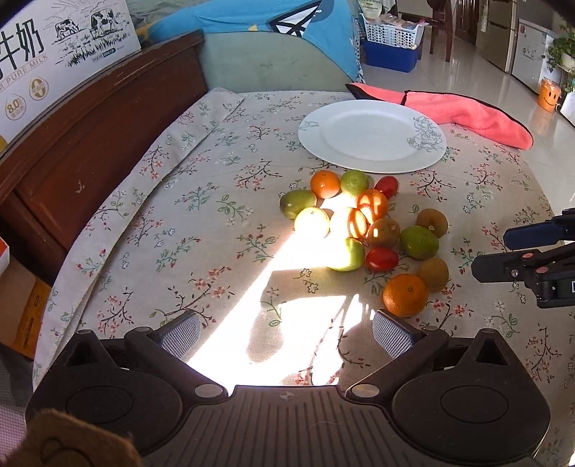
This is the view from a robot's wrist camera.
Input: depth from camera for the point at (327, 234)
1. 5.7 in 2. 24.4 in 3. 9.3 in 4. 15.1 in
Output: 3
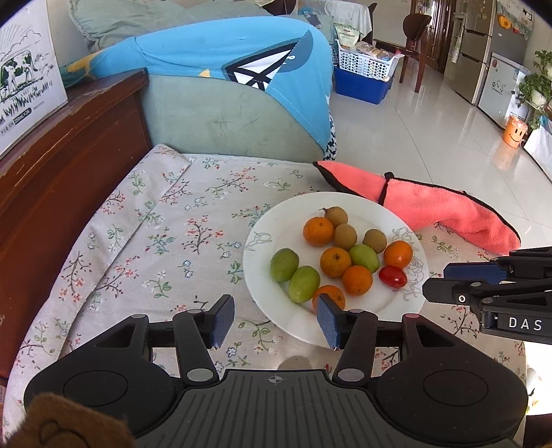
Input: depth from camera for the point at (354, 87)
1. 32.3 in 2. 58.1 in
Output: 2
